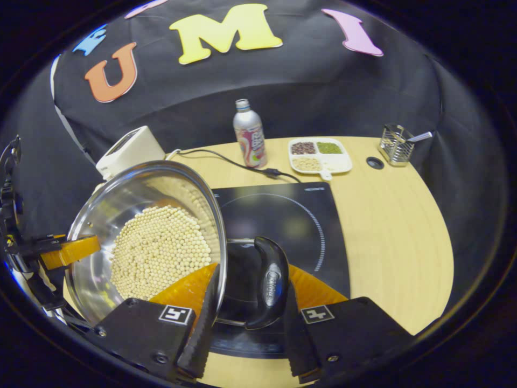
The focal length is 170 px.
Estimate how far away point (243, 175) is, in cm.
44.3
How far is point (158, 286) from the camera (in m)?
0.159
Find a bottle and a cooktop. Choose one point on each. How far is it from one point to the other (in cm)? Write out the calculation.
Bottle: at (249, 134), depth ≈ 36.5 cm
Cooktop: at (298, 215), depth ≈ 25.9 cm
Difference across the image ≈ 20.5 cm
Depth difference = 36.5 - 25.9 = 10.6 cm
Total distance = √(difference across the image² + depth difference²) = √(20.5² + 10.6²) = 23.1 cm
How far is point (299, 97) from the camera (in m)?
0.476
